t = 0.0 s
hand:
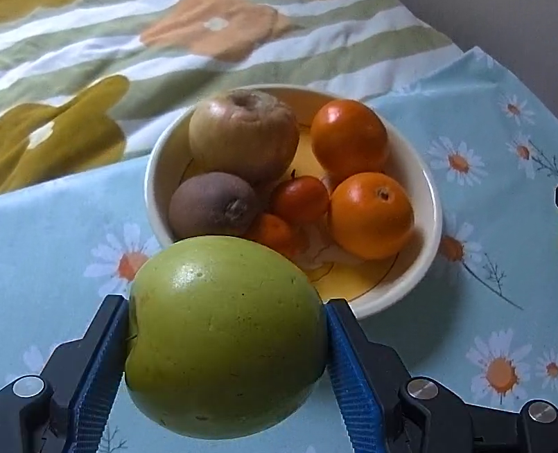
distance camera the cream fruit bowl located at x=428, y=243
10.5 inches, roughly.
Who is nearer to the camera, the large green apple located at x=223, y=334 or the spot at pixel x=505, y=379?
I'd say the large green apple located at x=223, y=334.
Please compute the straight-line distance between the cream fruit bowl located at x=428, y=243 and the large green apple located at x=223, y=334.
My estimate is 8.0 inches.
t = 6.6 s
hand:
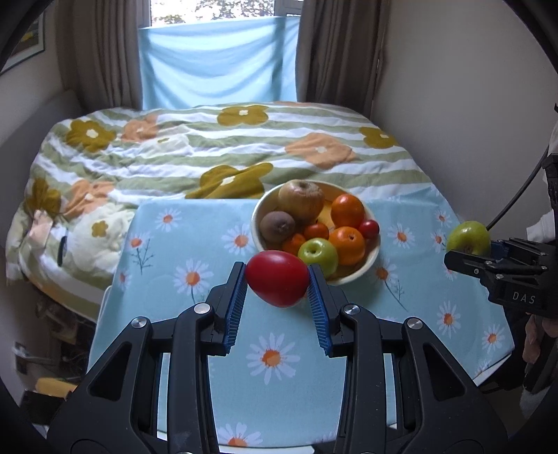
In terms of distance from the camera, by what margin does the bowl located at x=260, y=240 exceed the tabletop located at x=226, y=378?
Depth difference is 4.0 inches.
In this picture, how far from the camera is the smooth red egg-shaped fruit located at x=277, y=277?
4.0 inches.
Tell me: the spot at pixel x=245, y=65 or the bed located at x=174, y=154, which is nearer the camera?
I'd say the bed located at x=174, y=154.
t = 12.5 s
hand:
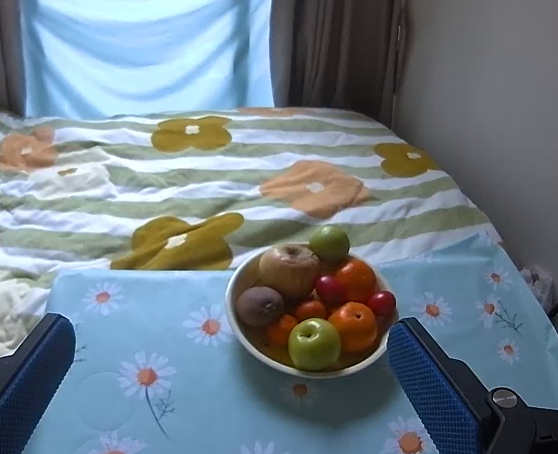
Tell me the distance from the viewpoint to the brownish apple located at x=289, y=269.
Depth: 16.2 inches.
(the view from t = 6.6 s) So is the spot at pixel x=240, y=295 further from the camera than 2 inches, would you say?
Yep
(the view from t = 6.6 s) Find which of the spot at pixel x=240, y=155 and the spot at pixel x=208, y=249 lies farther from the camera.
My answer is the spot at pixel x=240, y=155.
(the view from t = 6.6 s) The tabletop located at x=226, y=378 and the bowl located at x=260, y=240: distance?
Looks like 7.6 inches.
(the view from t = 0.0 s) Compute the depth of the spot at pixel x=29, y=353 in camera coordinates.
About 8.6 inches from the camera.
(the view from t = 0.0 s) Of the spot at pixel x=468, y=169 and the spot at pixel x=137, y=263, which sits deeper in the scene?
That's the spot at pixel x=468, y=169.
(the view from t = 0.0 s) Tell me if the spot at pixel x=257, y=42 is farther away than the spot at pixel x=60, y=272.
Yep
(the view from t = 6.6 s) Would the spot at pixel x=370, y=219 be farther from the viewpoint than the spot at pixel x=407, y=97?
Nope
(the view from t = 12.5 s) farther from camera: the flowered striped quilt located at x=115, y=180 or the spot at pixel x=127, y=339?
It's the flowered striped quilt located at x=115, y=180.
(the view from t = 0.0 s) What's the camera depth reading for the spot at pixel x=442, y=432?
The camera is 2.7 inches from the spot at pixel x=442, y=432.
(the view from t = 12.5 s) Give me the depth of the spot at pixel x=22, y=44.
Depth: 44.8 inches.
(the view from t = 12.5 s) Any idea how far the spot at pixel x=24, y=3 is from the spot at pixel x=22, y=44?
Estimated: 7.4 inches.
